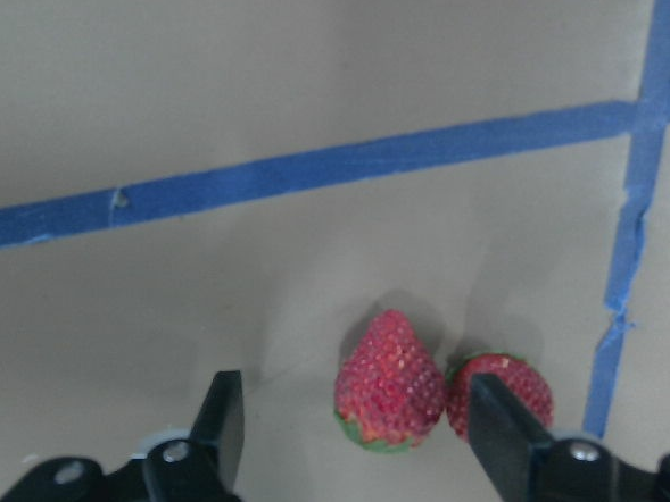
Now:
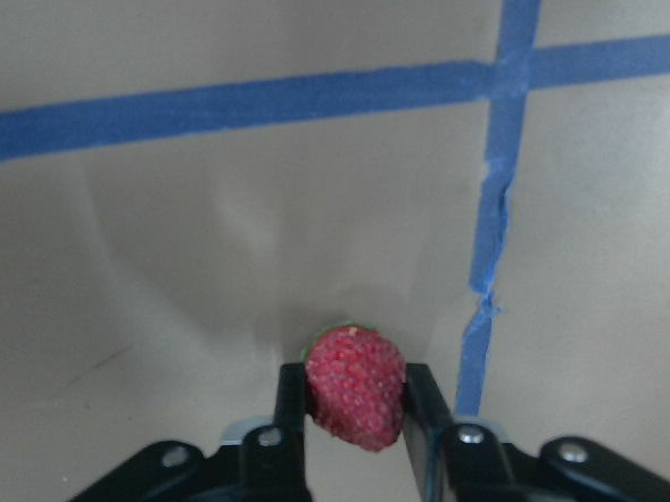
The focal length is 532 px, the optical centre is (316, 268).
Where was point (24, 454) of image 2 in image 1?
hidden
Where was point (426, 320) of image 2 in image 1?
[561, 337]
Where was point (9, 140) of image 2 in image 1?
[221, 191]
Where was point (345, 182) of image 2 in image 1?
[495, 213]
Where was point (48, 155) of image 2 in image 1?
[250, 202]
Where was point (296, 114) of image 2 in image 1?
[457, 156]
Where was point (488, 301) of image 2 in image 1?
[622, 317]
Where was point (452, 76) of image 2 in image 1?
[597, 115]
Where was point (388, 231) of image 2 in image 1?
[531, 255]
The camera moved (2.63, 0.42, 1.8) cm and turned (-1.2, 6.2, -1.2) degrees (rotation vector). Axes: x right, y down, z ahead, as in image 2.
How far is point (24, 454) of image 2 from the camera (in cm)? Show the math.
Match in image 1: hidden, so can't triangulate
Estimated depth ≈ 15.0 cm
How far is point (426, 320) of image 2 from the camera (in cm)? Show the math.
Match in image 1: (561, 337)
Lens distortion: small
Without the rotation = (561, 337) rotated by (1.2, -6.2, 1.2) degrees = (492, 327)
Disparity in x = 492 − 426 = 66 px
Pixels from centre = 492 − 316 = 176 px
Depth = (focal length × move right − pixels from centre × move ahead) / disparity = (532 × 2.63 − 176 × 1.8) / 66 = (1399.16 − 316.8) / 66 = 1082.36 / 66 = 16.4 cm
